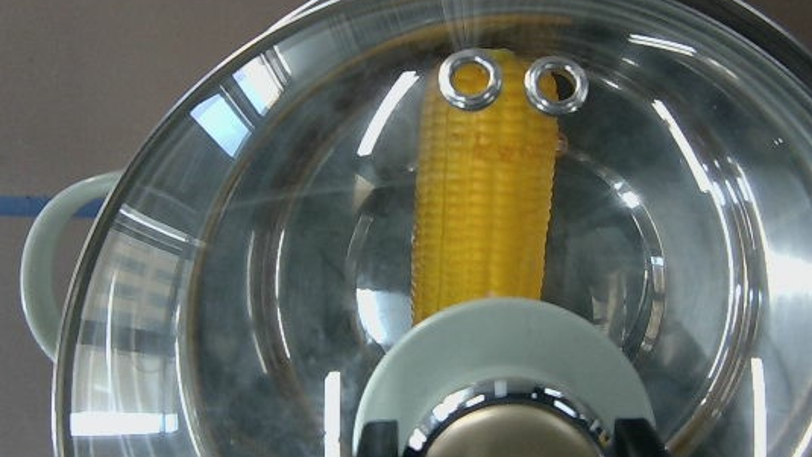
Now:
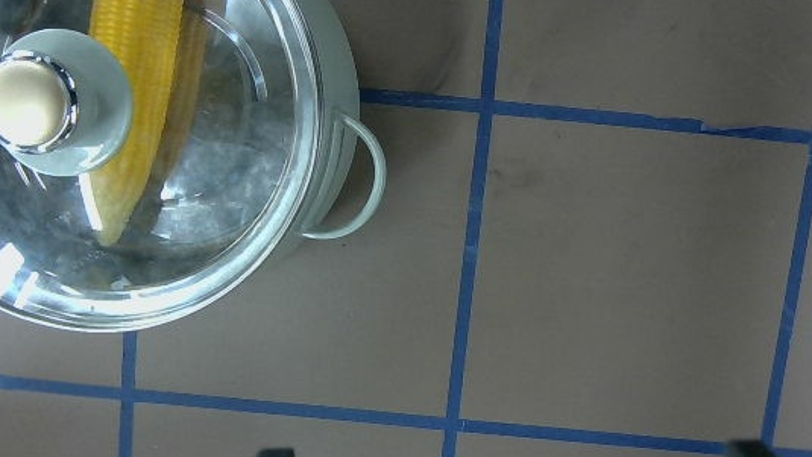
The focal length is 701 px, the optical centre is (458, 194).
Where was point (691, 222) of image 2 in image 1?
out of view
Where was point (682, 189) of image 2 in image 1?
out of view
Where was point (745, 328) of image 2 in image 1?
out of view
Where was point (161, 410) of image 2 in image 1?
out of view
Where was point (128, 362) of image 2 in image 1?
out of view
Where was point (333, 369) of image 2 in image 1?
out of view
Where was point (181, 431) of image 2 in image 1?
out of view
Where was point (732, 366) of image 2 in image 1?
out of view
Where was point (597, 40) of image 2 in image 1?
out of view
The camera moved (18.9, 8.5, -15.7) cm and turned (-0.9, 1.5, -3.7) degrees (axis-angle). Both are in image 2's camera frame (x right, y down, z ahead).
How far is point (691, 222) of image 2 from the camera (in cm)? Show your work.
In image 1: out of view, so can't triangulate
Depth by eye: about 50.0 cm
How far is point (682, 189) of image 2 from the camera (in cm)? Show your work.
In image 1: out of view, so can't triangulate
Depth by eye: about 49.7 cm
